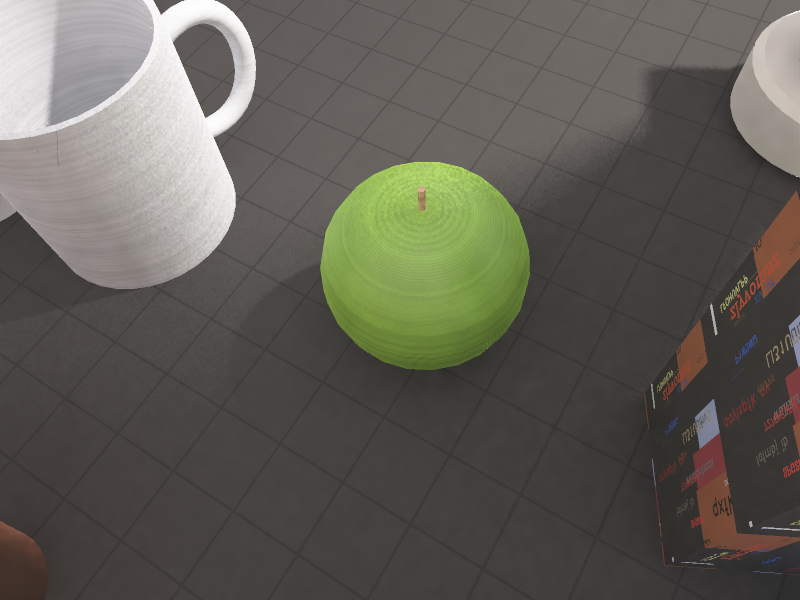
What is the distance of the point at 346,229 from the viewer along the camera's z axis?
0.758 ft

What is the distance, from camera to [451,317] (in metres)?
0.222

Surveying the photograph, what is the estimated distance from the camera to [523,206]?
0.314 metres

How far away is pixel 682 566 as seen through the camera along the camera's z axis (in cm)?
23.1

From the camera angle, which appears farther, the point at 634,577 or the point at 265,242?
the point at 265,242

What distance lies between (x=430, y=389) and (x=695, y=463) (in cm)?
10.5

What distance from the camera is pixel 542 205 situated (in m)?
0.314

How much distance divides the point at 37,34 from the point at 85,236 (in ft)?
0.297

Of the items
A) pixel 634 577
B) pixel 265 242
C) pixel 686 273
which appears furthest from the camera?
pixel 265 242

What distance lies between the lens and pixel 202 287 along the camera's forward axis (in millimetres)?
302

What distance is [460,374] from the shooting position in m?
0.273

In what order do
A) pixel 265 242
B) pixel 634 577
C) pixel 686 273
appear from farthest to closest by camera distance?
pixel 265 242 > pixel 686 273 > pixel 634 577

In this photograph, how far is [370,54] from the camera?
37.3 cm

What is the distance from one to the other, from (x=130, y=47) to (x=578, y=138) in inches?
8.57

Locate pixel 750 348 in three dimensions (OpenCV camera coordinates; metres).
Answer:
(0.093, 0.013, 0.171)

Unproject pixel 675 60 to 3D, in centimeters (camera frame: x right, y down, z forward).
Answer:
(15.1, -13.2, 35.7)

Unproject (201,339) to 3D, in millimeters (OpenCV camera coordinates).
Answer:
(-88, 18, 288)

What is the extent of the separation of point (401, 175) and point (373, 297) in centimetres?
4.7

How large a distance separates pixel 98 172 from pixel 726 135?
293 mm

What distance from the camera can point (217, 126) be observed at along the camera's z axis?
316 mm

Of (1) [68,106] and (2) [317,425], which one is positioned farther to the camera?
(1) [68,106]

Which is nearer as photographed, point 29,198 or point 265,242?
point 29,198

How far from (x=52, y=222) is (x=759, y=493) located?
0.856ft
